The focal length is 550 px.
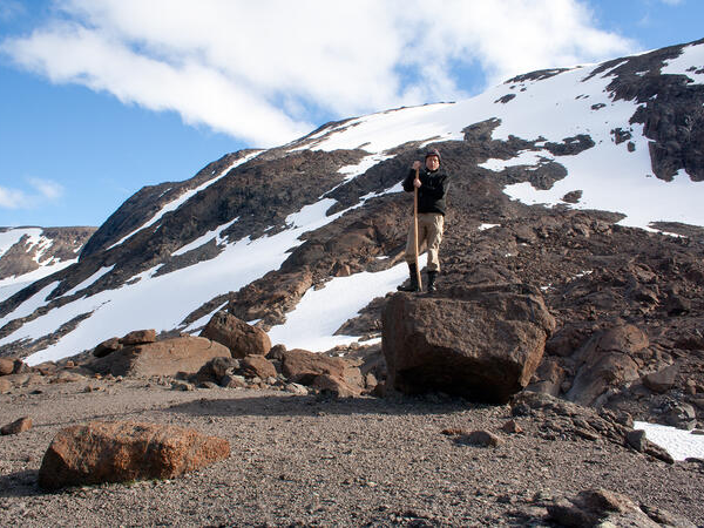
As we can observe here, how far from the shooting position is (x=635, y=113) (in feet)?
156

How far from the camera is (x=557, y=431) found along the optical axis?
240 inches

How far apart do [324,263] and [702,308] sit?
1866 cm

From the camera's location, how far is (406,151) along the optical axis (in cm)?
4958

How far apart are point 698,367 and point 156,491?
1160cm

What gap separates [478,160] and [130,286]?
28.8 m

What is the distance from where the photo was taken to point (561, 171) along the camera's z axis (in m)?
40.6

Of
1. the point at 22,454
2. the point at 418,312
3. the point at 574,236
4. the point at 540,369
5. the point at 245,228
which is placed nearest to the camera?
the point at 22,454

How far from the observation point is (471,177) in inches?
1507

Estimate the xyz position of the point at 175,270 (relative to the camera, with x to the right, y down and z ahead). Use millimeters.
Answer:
(-13928, 503, 42785)

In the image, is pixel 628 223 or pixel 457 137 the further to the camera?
pixel 457 137

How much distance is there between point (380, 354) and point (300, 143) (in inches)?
2541

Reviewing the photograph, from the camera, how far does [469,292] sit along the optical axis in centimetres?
749

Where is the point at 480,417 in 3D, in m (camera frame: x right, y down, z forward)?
(1.56, 1.86, 6.67)

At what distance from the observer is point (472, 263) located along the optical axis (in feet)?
81.1

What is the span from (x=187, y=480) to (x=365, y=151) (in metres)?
54.2

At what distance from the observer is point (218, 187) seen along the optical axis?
54.9 m

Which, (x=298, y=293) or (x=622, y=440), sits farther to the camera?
(x=298, y=293)

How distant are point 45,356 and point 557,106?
50.5 m

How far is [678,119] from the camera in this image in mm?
43536

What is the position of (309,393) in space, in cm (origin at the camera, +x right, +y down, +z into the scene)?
(-69, 208, 875)

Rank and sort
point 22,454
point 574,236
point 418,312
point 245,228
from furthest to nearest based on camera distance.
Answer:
point 245,228
point 574,236
point 418,312
point 22,454

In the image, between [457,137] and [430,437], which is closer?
[430,437]
